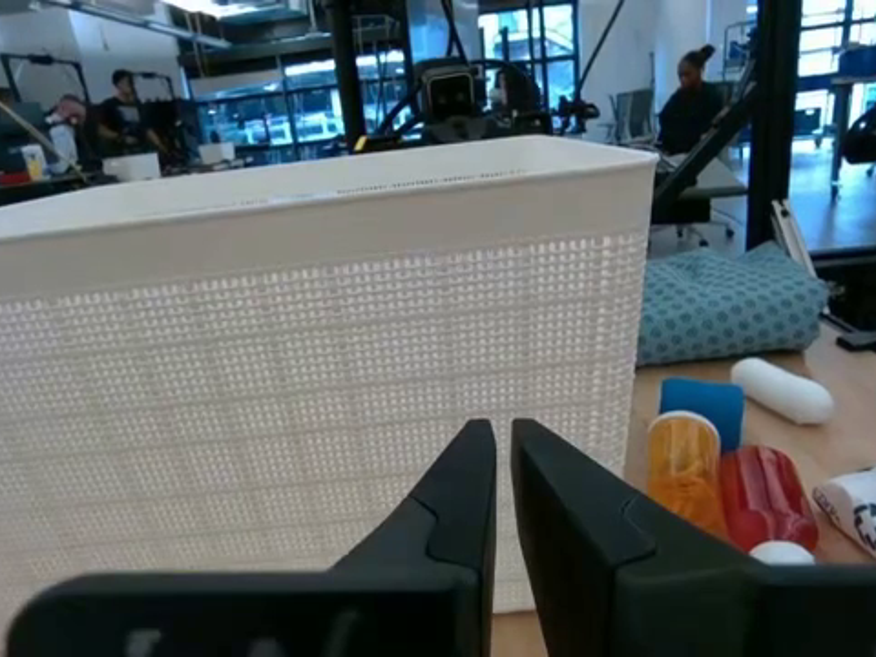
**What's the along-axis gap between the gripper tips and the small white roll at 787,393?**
Roughly 302 millimetres ahead of the tips.

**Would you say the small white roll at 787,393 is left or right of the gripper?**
Hmm, right.

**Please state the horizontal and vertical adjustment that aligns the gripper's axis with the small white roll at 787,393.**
Move the gripper 248 millimetres to the right and 136 millimetres down.

